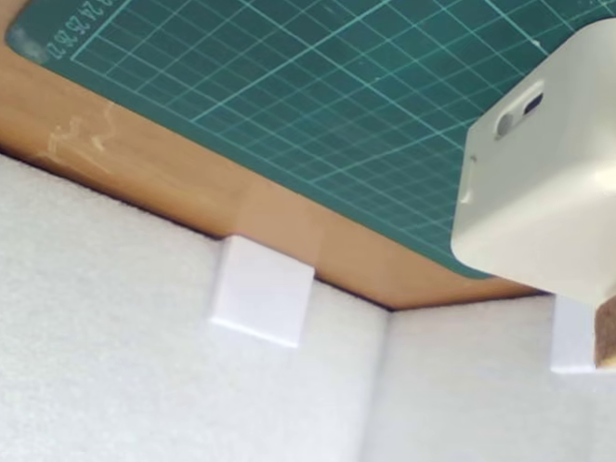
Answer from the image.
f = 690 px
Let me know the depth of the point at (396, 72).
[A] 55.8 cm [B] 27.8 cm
B
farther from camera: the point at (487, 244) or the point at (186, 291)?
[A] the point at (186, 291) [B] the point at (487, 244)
A
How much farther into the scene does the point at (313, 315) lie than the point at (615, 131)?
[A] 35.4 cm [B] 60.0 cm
A
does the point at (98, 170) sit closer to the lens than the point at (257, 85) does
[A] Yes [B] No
B
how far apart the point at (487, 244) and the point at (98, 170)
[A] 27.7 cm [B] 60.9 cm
A
